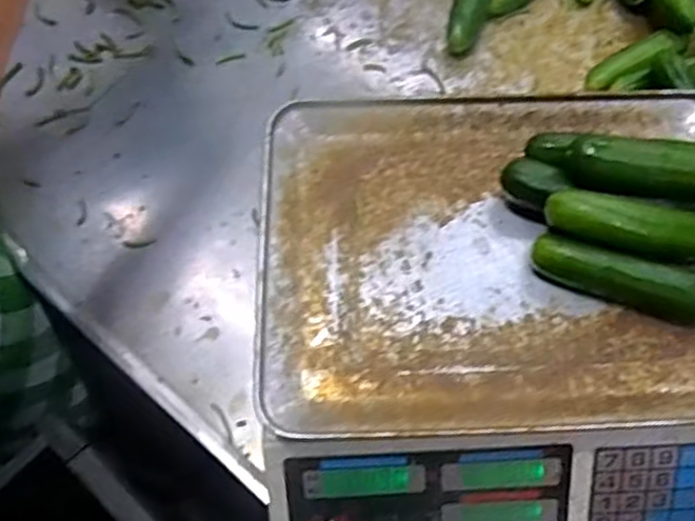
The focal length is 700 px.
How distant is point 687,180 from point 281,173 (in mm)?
268

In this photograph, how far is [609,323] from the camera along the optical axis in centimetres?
44.1

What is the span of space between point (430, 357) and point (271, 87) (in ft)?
1.15

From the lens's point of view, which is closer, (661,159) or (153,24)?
(661,159)

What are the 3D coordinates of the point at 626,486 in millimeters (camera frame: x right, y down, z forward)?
(183, 149, 442)

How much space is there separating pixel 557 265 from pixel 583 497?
154 millimetres

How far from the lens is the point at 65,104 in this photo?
679 mm

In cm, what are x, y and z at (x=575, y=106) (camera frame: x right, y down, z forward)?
(16.7, -11.2, 50.3)

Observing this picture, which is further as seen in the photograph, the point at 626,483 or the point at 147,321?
the point at 147,321

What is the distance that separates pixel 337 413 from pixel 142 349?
0.21 meters

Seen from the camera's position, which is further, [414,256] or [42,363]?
[42,363]

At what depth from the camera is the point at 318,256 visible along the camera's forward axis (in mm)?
471

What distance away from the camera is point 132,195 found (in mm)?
635

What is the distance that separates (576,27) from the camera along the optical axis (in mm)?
695

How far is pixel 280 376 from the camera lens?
429 mm

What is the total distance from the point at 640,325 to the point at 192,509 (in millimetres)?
410

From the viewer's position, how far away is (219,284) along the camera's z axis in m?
0.58

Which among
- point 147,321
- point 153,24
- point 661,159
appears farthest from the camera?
point 153,24

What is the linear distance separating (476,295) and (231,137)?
304 millimetres

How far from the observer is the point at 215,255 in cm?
59.8

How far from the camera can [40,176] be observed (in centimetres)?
64.9

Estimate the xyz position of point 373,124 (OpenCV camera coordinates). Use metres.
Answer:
(0.020, -0.098, 0.512)

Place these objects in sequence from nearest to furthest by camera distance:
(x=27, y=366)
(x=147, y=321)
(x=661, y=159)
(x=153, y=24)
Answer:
(x=661, y=159) < (x=147, y=321) < (x=27, y=366) < (x=153, y=24)
